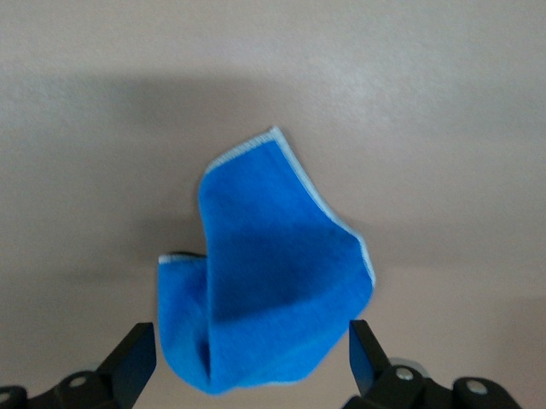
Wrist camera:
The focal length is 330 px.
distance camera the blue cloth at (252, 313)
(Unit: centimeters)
21 centimeters.
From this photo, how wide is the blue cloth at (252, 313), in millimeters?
146 millimeters.
